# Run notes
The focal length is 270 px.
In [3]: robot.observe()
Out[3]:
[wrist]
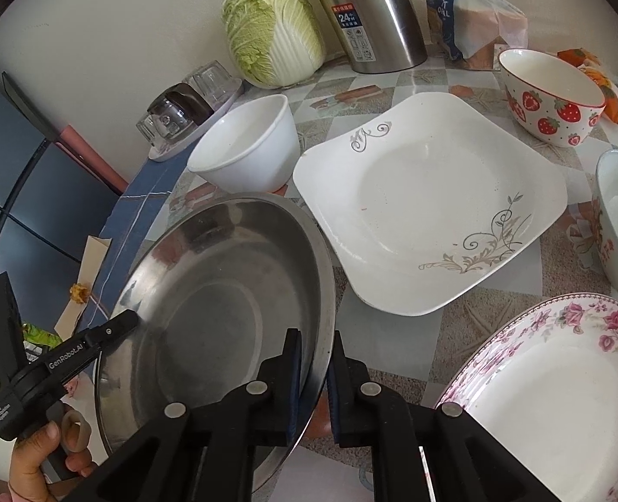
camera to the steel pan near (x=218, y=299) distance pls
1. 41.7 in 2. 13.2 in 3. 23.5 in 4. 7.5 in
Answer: 4. 7.5 in
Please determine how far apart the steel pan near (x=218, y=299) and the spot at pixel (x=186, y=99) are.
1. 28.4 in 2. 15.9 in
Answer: 2. 15.9 in
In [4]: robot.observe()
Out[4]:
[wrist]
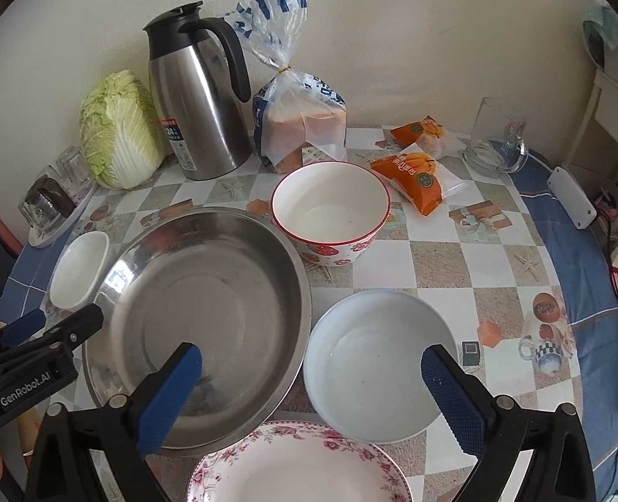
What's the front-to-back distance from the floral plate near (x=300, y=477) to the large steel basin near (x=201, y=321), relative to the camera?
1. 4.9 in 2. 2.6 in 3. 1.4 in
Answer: 2. 2.6 in
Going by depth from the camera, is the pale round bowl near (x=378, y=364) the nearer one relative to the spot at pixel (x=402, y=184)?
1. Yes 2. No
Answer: 1. Yes
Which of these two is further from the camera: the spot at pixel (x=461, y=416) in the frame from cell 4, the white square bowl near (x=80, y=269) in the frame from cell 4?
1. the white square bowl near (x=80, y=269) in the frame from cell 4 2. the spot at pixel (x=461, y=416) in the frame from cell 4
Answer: 1. the white square bowl near (x=80, y=269) in the frame from cell 4
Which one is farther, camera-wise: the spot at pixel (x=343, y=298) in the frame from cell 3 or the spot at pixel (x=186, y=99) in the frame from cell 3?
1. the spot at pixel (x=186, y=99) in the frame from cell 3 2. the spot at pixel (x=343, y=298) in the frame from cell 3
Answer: 1. the spot at pixel (x=186, y=99) in the frame from cell 3
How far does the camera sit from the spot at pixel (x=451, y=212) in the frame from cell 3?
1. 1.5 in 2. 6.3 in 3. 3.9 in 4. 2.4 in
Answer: 2. 6.3 in
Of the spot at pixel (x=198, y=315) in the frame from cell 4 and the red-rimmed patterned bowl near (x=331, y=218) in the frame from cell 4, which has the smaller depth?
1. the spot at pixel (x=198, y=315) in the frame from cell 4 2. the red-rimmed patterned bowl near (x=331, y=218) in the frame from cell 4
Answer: 1. the spot at pixel (x=198, y=315) in the frame from cell 4
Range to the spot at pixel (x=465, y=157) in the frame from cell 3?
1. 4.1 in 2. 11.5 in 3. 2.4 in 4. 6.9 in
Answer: 4. 6.9 in
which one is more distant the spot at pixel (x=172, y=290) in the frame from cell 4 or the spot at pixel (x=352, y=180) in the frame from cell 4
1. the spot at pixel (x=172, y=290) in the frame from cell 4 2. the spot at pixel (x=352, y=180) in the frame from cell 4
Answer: 2. the spot at pixel (x=352, y=180) in the frame from cell 4
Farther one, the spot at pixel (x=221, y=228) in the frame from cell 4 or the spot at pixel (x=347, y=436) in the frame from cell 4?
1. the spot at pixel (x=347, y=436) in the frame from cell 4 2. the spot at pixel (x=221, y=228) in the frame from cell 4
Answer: 2. the spot at pixel (x=221, y=228) in the frame from cell 4
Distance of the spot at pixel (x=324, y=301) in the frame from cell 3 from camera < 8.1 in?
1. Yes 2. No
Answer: 1. Yes
